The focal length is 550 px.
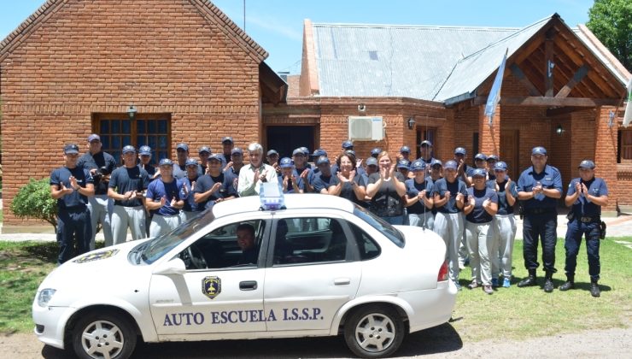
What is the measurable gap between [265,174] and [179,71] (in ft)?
17.8

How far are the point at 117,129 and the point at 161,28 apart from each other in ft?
7.62

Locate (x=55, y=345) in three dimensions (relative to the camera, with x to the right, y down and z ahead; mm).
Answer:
(-2242, 1432, 4754)

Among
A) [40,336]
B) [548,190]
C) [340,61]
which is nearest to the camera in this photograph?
[40,336]

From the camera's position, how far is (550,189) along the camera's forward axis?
6.90 meters

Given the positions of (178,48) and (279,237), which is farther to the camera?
(178,48)

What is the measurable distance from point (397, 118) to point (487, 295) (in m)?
7.56

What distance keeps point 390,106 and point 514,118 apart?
564cm

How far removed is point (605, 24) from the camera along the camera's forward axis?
2753cm

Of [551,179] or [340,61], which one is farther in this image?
[340,61]

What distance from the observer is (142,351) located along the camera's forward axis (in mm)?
5227

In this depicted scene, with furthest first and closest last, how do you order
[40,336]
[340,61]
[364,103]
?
1. [340,61]
2. [364,103]
3. [40,336]

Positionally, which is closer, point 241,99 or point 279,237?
point 279,237

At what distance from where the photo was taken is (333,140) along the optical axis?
45.3 feet

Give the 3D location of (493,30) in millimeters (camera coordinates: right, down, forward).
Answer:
(6853, -5763, 21328)

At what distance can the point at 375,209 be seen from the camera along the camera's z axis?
23.0 feet

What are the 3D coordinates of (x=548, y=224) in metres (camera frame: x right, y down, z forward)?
(3.01, 0.58, 7.13)

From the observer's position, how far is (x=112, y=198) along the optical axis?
25.5 feet

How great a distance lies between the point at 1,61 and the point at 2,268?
4.87 m

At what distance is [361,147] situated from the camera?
1383 centimetres

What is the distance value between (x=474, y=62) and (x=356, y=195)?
36.9ft

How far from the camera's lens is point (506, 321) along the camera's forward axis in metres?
5.94

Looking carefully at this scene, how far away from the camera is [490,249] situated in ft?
23.6
